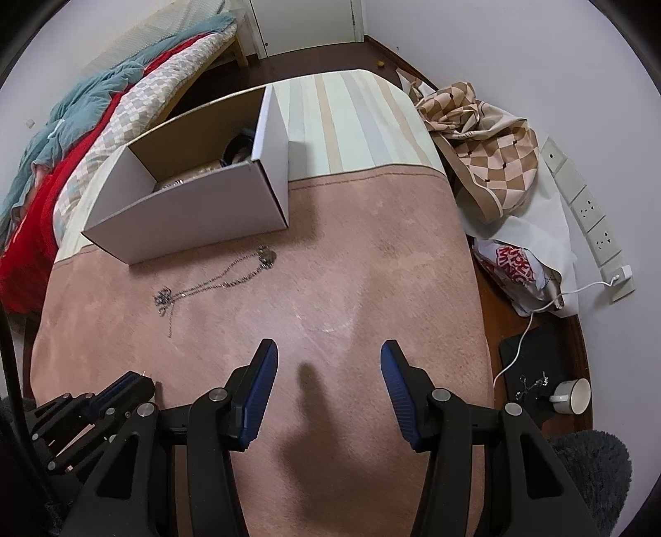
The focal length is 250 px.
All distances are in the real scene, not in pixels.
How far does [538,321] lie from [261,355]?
0.71 meters

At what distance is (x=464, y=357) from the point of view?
13.8 centimetres

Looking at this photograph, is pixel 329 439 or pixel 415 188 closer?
pixel 329 439

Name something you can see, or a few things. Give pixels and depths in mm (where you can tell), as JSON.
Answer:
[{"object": "power strip", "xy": [591, 223]}, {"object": "box", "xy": [198, 215], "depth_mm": 157}, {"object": "checked cloth", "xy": [483, 136], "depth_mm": 492}, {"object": "cup", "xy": [572, 397]}, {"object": "printed bag", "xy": [517, 273], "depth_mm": 428}]

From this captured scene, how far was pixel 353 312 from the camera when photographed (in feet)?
0.52

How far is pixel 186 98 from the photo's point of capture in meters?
1.38

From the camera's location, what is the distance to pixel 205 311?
171mm

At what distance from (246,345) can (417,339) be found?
109 millimetres

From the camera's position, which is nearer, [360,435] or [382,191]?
[360,435]

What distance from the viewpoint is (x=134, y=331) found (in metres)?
0.17

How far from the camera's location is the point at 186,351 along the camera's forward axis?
6.33 inches

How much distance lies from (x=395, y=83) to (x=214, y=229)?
4.758ft

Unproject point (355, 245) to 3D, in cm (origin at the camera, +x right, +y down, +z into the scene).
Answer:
(1.9, -2.4, 17.6)

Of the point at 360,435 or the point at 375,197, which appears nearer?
the point at 360,435

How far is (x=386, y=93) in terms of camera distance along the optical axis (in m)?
0.26

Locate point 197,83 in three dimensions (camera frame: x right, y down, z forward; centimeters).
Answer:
(-116.3, -175.0, 151.5)

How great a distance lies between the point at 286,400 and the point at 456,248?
0.510 feet

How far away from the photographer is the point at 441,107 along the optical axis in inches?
19.31
